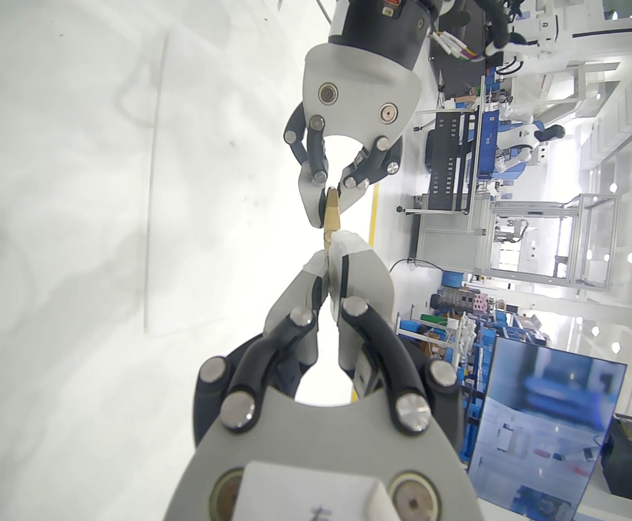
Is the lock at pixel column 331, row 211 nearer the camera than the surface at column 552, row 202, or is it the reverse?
The lock at pixel column 331, row 211.
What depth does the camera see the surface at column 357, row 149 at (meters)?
About 0.472 m.
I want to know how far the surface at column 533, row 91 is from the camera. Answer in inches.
About 183.3 in.
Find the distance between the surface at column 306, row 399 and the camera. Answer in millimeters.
About 459 mm.
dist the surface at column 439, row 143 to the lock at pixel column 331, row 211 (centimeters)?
About 312.4 cm.
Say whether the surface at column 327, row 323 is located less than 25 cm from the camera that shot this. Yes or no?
No.
